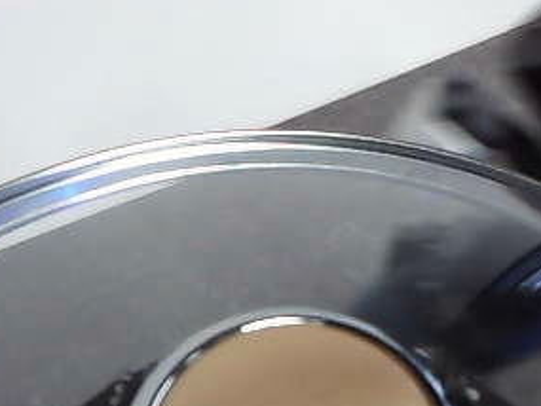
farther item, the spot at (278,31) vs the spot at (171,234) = the spot at (278,31)
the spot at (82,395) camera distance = 17.0 cm
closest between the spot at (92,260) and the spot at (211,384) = the spot at (211,384)
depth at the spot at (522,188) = 19.3 cm
